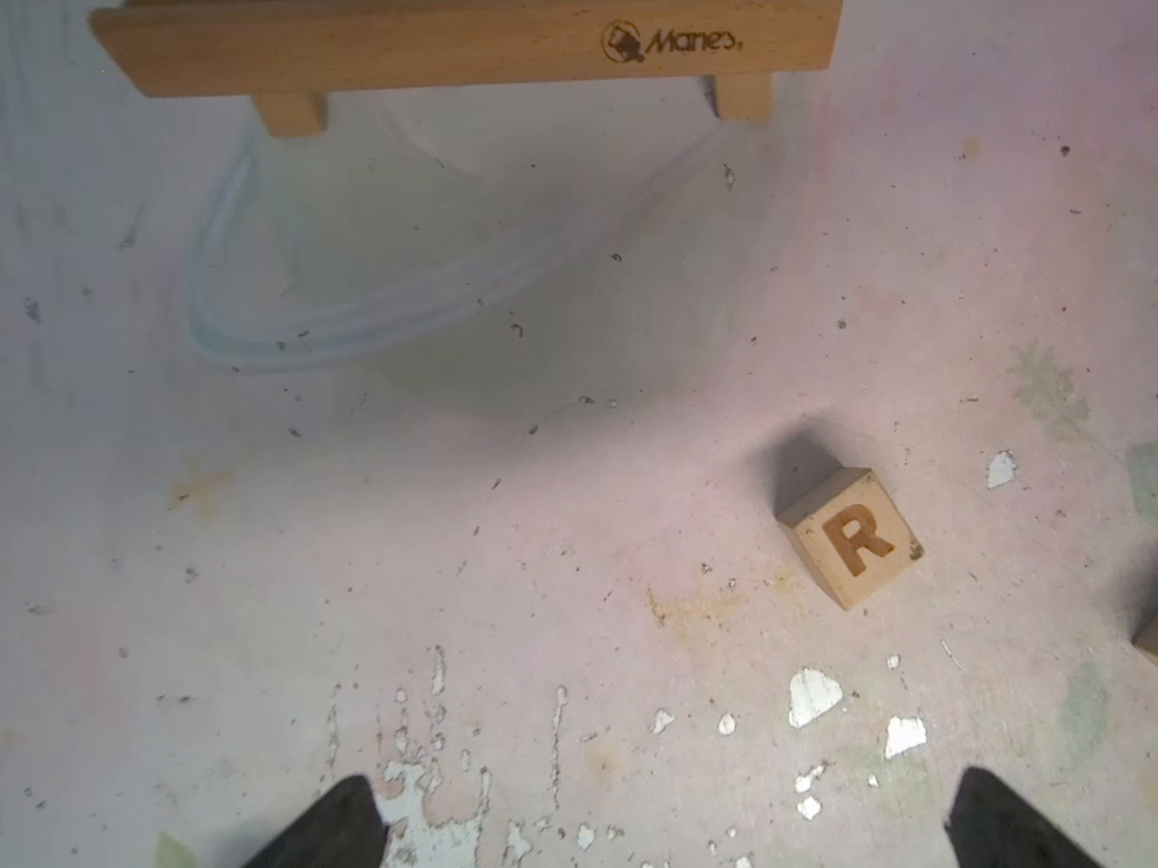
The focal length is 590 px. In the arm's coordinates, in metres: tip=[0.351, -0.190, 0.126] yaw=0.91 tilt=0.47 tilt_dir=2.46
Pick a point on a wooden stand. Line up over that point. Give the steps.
Wooden stand: pixel (470, 39)
Where the gripper would land: (662, 599)
Error right in the picture ~ -0.050 m
Error up in the picture ~ 0.150 m
Picture right, in the arm's axes = (cos(yaw), sin(yaw)) = (cos(0.91), sin(0.91)) = (0.614, 0.790)
Picture up, in the arm's axes = (-sin(yaw), cos(yaw)) = (-0.790, 0.614)
Move = error right * picture right + error up * picture up = -0.050 * (0.614, 0.790) + 0.150 * (-0.790, 0.614) = (-0.149, 0.053) m
Target = tip + move = (0.351, -0.190) + (-0.149, 0.053) = (0.202, -0.137) m
Length of the move = sqrt((-0.149)**2 + 0.053**2) = 0.158 m
Lined up before moving (within 0.02 m)? 0.158 >= 0.02, so no
